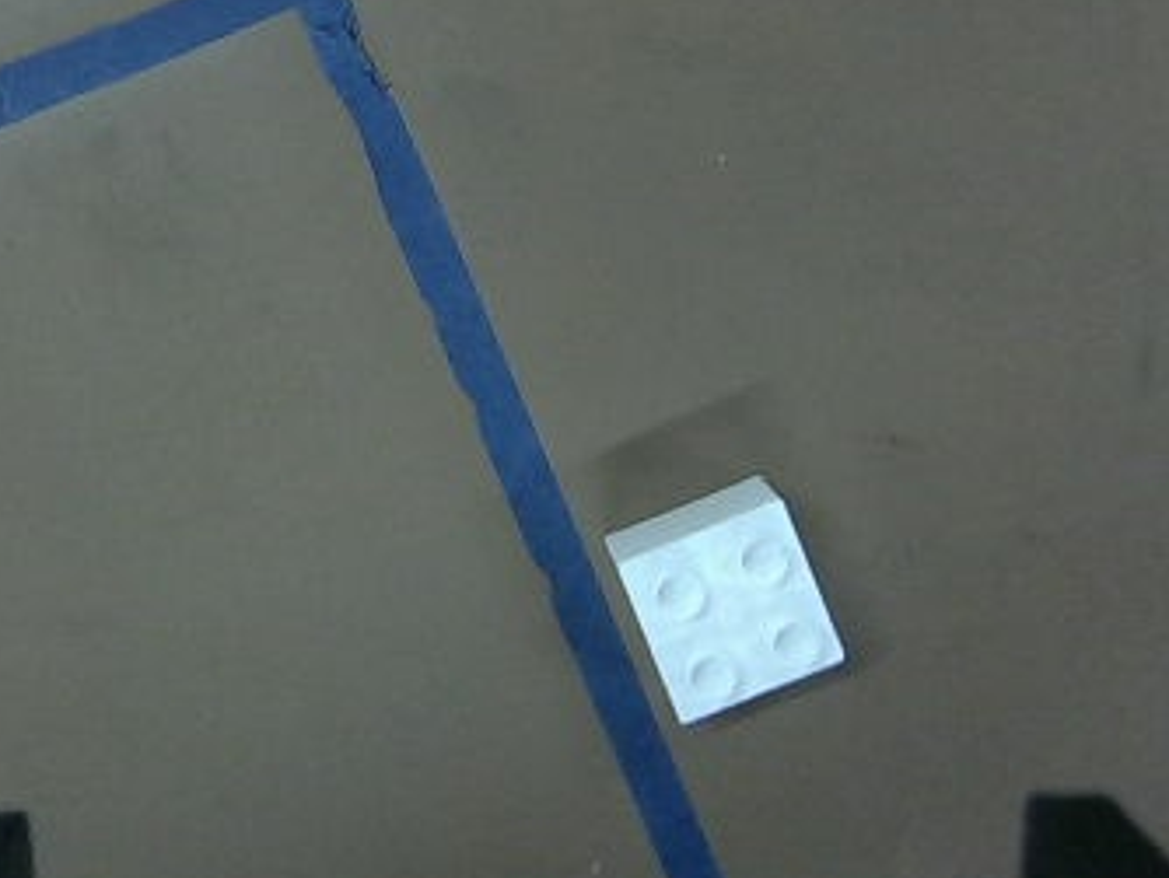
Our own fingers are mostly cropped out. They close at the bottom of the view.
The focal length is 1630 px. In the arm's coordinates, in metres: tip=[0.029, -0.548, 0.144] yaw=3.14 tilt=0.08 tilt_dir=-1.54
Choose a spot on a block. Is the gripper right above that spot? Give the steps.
Block: pixel (715, 571)
Spot straight below the gripper: (467, 536)
Gap right in the picture ≈ 0.043 m
Gap up in the picture ≈ -0.004 m
Picture right, in the arm's axes = (cos(yaw), sin(yaw)) = (cos(3.14), sin(3.14)) = (-1.000, 0.002)
Picture up, in the arm's axes = (-sin(yaw), cos(yaw)) = (-0.002, -1.000)
Move = gap right × picture right + gap up × picture up = 0.043 × (-1.000, 0.002) + (-0.004) × (-0.002, -1.000) = (-0.043, 0.004) m
Target = tip + move = (0.029, -0.548) + (-0.043, 0.004) = (-0.014, -0.544) m
Length of the move = √((-0.043)² + 0.004²) = 0.043 m
Lined up (within 0.02 m)? 0.043 ≥ 0.02, so no
